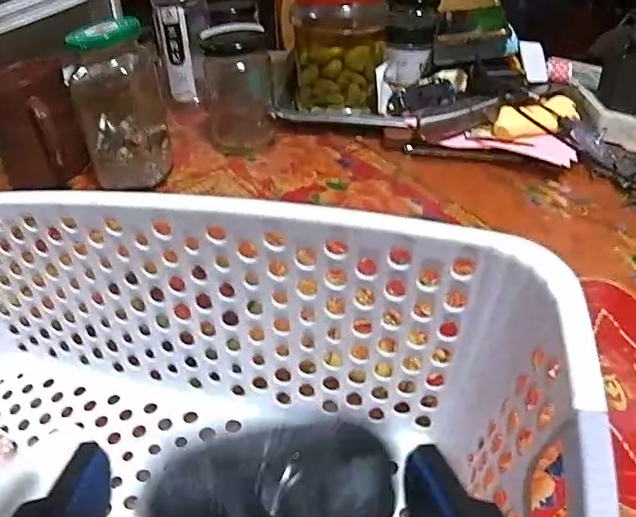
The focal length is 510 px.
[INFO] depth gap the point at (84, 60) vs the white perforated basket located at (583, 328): 20.6cm
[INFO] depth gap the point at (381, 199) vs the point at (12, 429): 17.7cm
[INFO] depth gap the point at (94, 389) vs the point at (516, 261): 8.8cm
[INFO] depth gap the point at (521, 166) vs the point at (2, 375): 19.0cm
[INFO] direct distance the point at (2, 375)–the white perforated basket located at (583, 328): 30.1cm
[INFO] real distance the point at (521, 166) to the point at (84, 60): 38.9cm
